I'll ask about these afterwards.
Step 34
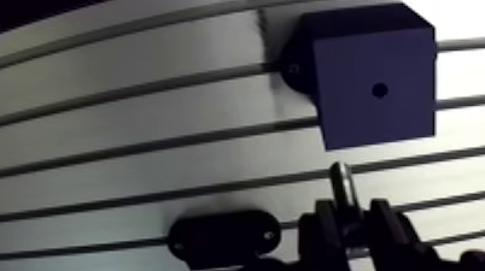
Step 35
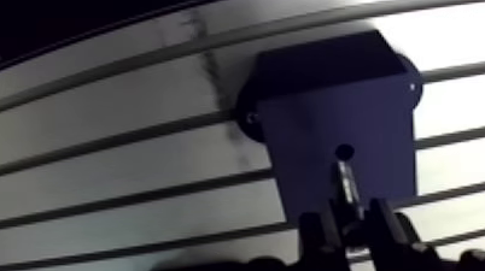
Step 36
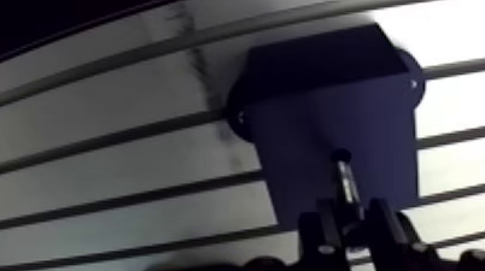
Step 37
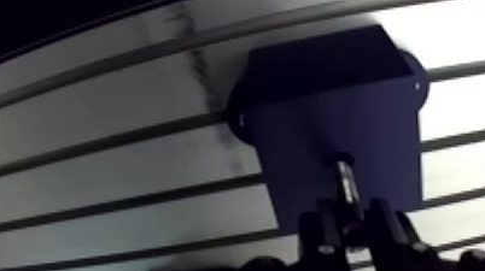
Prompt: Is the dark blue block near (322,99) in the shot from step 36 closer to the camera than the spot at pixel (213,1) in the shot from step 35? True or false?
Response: True.

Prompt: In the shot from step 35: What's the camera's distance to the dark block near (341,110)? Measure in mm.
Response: 216mm.

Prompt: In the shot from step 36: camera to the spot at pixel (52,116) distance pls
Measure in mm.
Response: 286mm.

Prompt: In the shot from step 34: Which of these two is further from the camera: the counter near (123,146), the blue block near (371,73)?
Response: The counter.

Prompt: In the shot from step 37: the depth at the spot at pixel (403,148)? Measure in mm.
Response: 202mm.

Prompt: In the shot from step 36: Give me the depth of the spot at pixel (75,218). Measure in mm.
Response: 333mm.

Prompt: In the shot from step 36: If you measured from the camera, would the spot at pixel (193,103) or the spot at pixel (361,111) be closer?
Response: The spot at pixel (361,111).

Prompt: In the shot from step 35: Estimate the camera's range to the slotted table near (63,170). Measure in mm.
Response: 326mm.

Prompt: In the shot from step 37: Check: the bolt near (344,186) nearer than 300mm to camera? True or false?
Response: True.

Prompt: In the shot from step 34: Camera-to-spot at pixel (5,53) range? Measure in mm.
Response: 337mm.

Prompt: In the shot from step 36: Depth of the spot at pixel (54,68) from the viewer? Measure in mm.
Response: 268mm.

